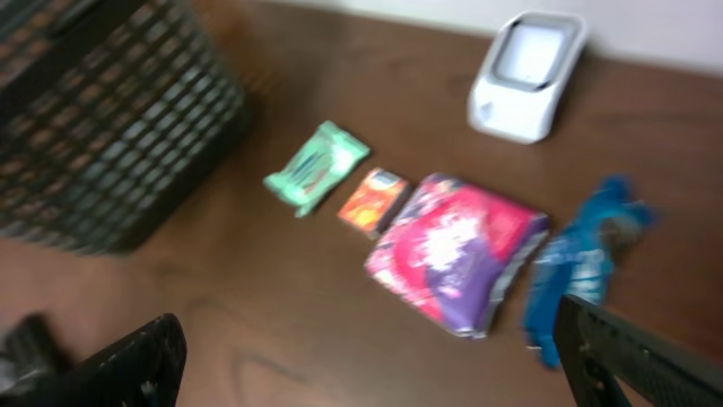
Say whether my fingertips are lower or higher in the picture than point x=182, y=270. The fingertips are lower in the picture.
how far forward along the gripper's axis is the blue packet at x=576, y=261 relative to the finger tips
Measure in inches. Something like 8.1 in.
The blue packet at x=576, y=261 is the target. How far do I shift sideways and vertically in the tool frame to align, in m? It's 0.196 m right and 0.115 m down.
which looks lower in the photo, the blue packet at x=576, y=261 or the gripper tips The gripper tips are lower in the photo.
